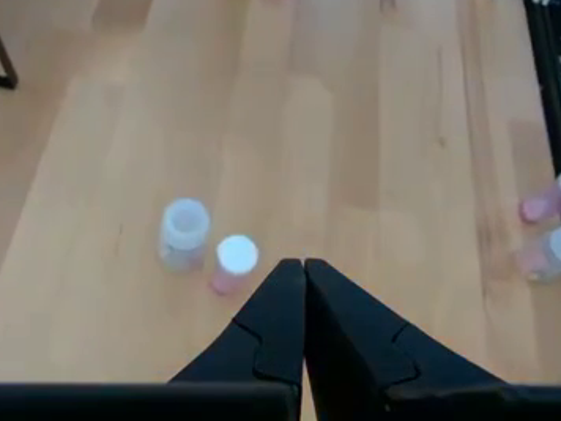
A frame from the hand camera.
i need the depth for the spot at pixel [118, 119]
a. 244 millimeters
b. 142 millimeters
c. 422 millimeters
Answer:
c. 422 millimeters
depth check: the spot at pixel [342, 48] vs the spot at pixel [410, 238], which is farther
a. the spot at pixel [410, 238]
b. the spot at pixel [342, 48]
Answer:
b. the spot at pixel [342, 48]
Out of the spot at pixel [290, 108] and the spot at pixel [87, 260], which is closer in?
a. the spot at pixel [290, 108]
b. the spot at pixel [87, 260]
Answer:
b. the spot at pixel [87, 260]
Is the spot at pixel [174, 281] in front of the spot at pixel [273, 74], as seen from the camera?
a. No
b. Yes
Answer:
b. Yes
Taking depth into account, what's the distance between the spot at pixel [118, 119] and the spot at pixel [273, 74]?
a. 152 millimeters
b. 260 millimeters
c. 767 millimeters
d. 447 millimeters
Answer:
a. 152 millimeters
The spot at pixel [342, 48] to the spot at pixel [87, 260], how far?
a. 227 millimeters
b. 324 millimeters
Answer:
b. 324 millimeters
